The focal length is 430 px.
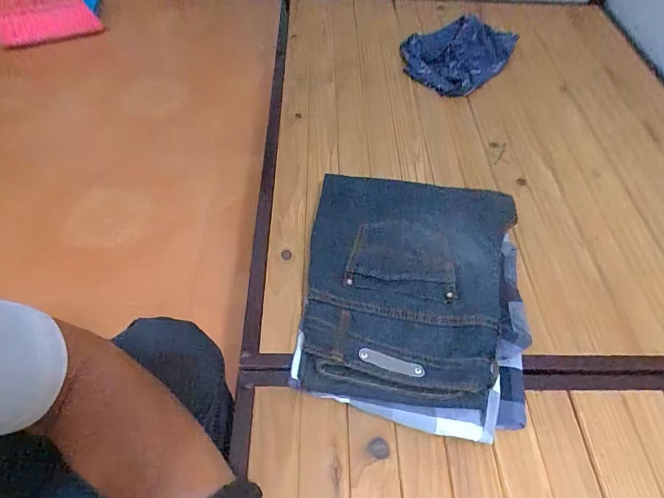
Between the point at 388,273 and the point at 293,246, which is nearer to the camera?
the point at 388,273

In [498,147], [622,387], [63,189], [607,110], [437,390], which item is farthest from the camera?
[63,189]

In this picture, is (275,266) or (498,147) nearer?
(275,266)

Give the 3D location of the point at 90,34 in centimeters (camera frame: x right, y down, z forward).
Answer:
(-82.5, -73.2, 147.7)

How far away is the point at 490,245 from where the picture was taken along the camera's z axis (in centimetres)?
56.8

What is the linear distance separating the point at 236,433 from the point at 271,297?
16.4cm

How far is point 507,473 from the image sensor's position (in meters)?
0.43

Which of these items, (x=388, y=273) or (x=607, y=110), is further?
(x=607, y=110)

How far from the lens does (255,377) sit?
0.48m

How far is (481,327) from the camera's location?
480 mm

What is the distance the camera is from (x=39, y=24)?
1.51 meters

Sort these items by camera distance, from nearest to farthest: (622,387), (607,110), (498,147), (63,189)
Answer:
1. (622,387)
2. (498,147)
3. (607,110)
4. (63,189)

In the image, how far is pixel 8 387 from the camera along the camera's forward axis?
10.42 inches

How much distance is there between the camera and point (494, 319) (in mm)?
491

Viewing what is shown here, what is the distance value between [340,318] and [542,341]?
0.817ft

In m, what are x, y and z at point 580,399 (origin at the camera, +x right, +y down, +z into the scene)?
(0.277, 0.167, 0.482)

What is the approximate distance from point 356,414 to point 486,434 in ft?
0.43

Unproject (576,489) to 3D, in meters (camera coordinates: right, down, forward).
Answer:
(0.245, 0.241, 0.433)

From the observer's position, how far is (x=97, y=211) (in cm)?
120.3

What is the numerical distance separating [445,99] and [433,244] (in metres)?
0.47

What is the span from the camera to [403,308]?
49.9 centimetres

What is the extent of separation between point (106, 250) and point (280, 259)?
81.0 cm

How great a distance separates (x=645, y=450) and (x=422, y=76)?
0.71 m
